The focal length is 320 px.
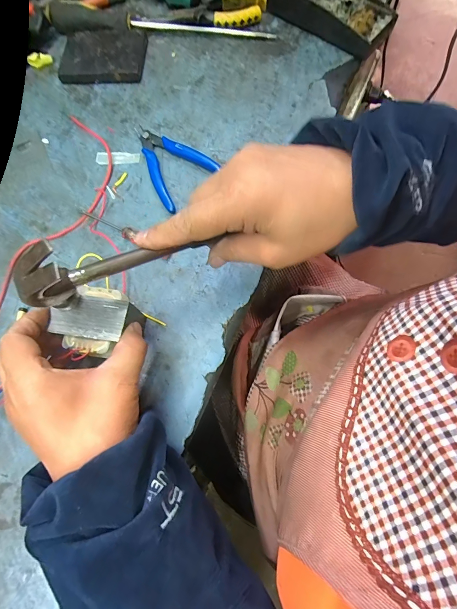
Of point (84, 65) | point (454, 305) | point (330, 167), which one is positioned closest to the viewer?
point (454, 305)

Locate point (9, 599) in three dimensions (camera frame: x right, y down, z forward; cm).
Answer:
(-18.2, 24.5, 26.5)

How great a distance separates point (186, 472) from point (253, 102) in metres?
0.421

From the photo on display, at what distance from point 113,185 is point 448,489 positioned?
392 mm

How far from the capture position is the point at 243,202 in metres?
0.193

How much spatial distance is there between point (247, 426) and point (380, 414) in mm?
198

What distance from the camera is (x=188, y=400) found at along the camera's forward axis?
0.304 metres

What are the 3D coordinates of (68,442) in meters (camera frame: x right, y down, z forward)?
(-0.106, 0.092, 0.213)

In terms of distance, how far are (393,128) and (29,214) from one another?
0.369 meters

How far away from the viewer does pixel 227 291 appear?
0.331 meters

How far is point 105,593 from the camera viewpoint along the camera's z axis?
0.627ft

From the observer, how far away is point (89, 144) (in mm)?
388

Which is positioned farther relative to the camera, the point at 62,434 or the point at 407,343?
the point at 62,434

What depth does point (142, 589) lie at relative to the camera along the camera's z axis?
0.627ft

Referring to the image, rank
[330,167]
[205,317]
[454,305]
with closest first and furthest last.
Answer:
[454,305], [330,167], [205,317]

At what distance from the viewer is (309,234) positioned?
0.207 meters

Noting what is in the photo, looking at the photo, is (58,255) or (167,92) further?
(167,92)

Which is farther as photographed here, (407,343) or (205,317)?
(205,317)

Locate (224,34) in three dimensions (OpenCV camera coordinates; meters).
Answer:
(-0.006, -0.365, 0.431)

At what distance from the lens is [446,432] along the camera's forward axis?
0.148m

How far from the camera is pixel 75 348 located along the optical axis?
277 millimetres

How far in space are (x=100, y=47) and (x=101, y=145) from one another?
5.87 inches

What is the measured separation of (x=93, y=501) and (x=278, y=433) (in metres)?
0.178
